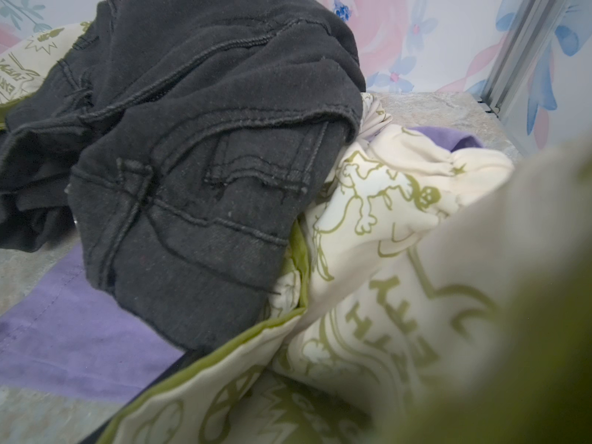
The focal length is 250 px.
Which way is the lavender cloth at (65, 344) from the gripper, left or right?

left

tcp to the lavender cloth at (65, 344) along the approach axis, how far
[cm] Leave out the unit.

4.9

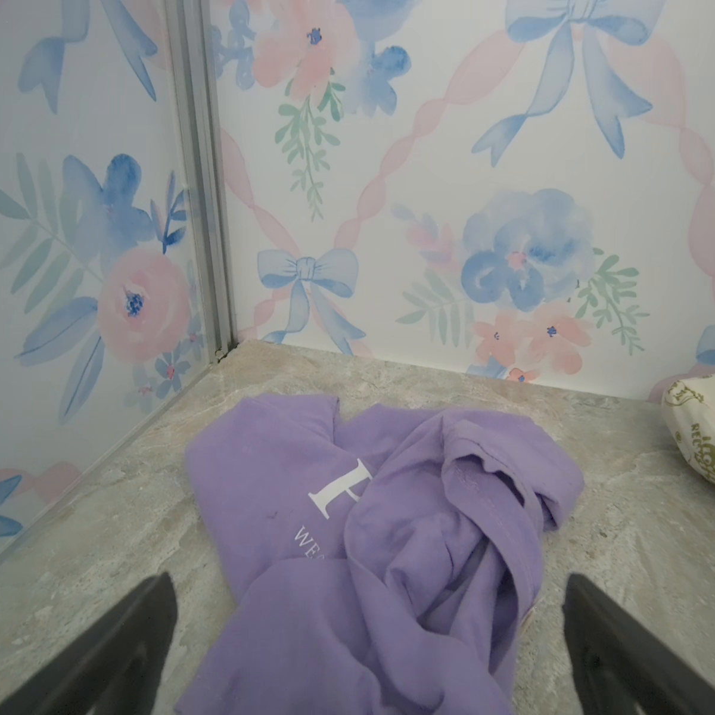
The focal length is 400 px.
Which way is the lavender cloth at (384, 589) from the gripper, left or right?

right

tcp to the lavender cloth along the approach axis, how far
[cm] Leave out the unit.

7.5

